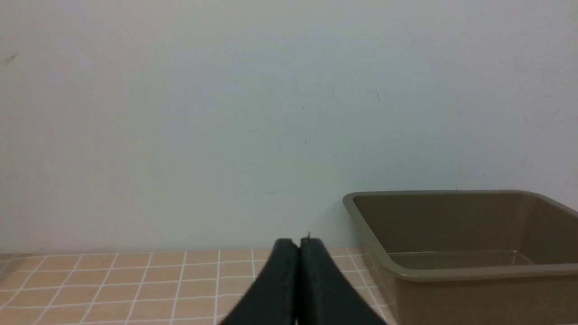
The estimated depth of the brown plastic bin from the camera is 0.607 m.
